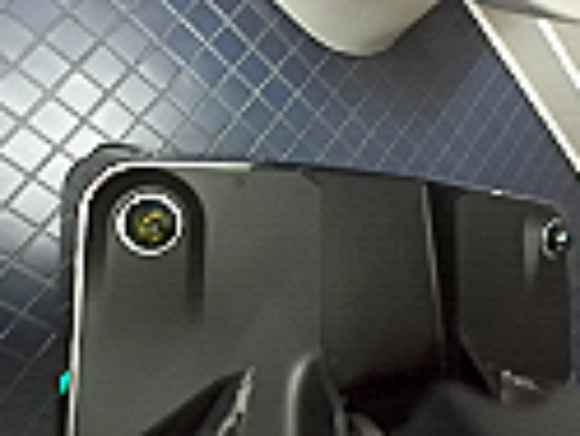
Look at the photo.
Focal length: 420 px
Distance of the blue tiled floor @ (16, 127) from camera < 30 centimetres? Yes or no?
no

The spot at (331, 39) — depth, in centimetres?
70.3 centimetres

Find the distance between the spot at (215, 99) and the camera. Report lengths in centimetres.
65.6 centimetres

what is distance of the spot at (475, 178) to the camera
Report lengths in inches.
34.8 inches

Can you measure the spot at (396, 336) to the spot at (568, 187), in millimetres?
803 millimetres

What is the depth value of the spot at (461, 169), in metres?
0.866 metres

